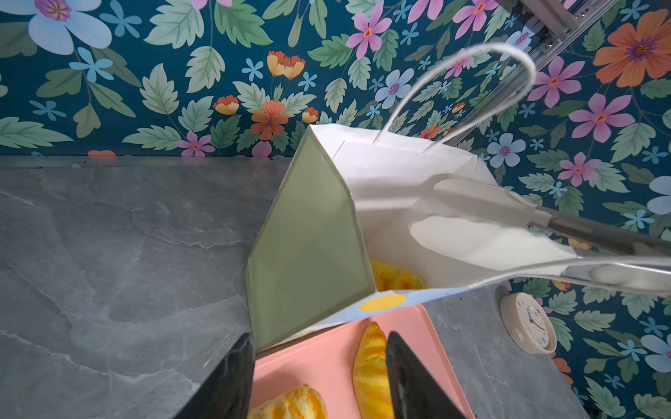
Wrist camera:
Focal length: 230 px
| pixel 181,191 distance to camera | 0.375 m |
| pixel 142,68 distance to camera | 0.297 m |
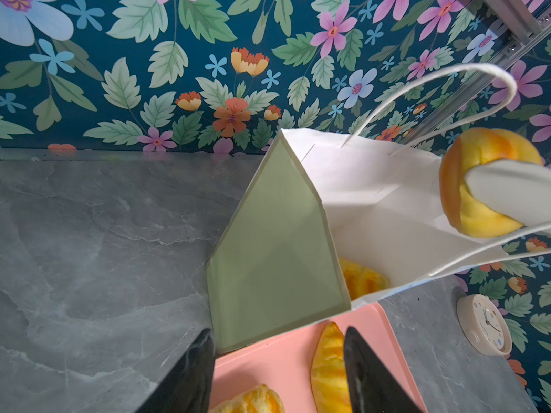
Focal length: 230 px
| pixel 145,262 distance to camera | 0.324 m |
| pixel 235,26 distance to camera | 0.313 m |
